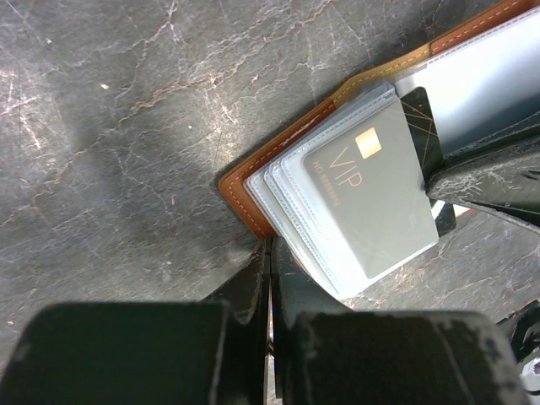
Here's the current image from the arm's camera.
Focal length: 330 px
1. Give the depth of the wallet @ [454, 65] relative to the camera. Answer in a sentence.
From the look of it, the wallet @ [454, 65] is 13.0cm from the camera.
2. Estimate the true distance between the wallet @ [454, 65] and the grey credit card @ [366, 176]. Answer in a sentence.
The distance separating the wallet @ [454, 65] and the grey credit card @ [366, 176] is roughly 5.5cm.
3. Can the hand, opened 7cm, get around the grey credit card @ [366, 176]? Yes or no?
Yes
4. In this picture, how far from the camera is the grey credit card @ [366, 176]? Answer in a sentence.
Relative to the camera, the grey credit card @ [366, 176] sits at a depth of 13.9cm.
